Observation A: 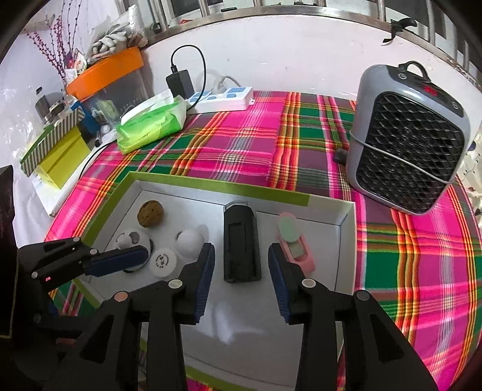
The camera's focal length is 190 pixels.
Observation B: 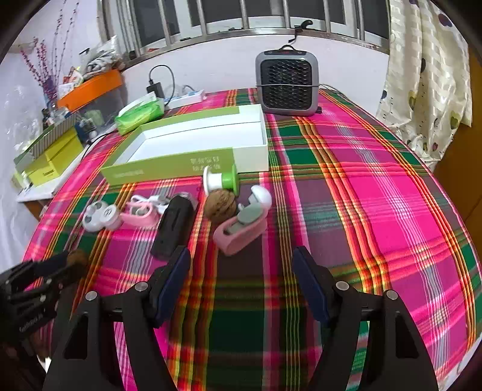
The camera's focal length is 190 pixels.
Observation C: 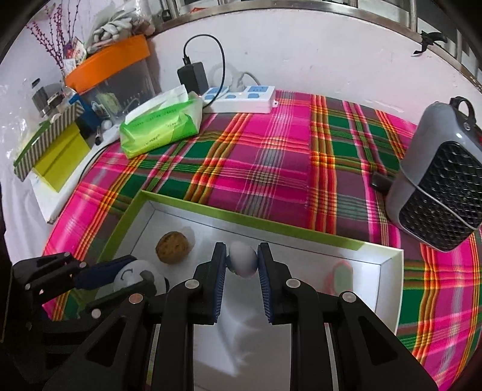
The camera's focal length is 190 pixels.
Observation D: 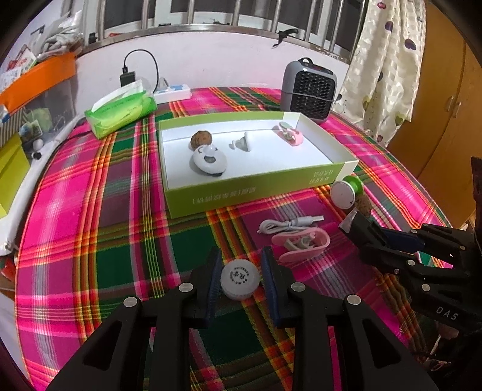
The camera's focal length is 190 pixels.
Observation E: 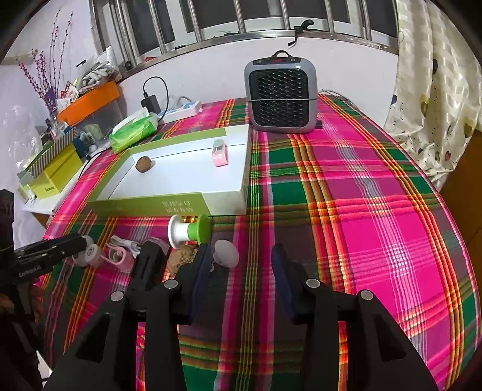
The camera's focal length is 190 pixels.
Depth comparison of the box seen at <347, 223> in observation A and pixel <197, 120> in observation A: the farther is pixel <197, 120> in observation A.
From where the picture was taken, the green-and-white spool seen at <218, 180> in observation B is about 7 inches away.
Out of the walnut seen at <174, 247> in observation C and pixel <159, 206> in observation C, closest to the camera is the walnut seen at <174, 247> in observation C.
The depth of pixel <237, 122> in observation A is 11 inches.
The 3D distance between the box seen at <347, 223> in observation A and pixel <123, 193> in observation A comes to 9 inches.
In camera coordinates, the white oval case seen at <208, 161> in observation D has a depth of 8 inches.
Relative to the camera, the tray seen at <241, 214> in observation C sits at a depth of 5 inches.
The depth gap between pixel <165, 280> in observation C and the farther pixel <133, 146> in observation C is 4 inches.
